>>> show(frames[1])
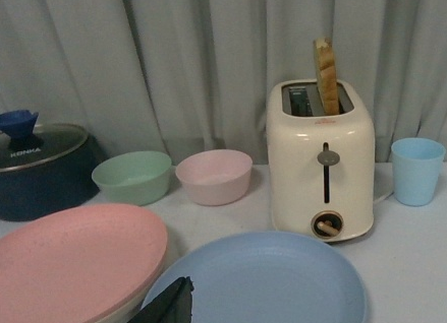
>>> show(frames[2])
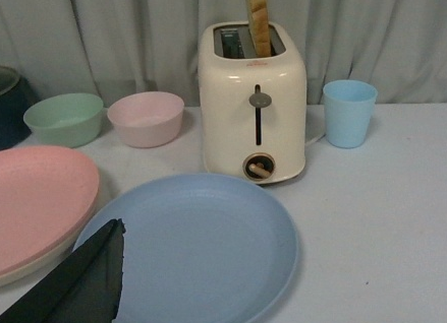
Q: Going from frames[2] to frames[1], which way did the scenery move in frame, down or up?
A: Down
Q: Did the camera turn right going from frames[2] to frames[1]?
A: No
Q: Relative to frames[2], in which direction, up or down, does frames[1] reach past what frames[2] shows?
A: Up
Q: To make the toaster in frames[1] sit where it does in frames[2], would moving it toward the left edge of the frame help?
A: Yes
